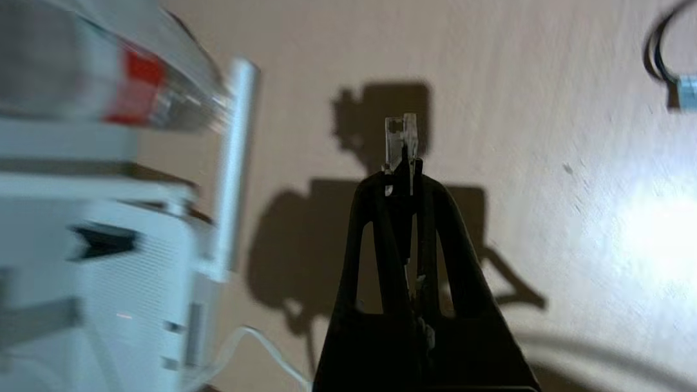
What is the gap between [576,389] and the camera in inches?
10.13

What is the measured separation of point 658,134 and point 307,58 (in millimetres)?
250

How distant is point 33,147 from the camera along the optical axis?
31.5cm

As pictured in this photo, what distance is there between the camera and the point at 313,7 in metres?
0.339

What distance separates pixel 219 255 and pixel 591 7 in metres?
0.328

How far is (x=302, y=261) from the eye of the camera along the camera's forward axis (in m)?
0.346

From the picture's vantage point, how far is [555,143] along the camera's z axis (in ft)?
0.859

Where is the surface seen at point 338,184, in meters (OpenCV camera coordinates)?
(-0.007, -0.009, 0.330)

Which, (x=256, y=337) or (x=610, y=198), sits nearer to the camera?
(x=610, y=198)

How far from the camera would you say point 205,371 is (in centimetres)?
38.7

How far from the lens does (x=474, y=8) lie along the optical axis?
11.17 inches

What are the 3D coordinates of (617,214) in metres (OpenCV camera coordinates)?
(0.164, 0.011, 0.247)

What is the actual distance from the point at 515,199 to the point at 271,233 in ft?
0.653

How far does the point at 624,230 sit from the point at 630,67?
0.322ft

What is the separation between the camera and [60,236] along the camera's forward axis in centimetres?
34.9

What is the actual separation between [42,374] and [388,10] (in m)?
0.413

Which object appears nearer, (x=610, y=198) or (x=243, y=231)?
(x=610, y=198)

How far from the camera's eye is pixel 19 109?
0.782 feet

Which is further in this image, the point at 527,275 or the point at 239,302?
the point at 239,302

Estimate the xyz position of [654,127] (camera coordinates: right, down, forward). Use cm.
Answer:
(18.0, -4.1, 23.8)

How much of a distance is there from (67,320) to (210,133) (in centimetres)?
21.2
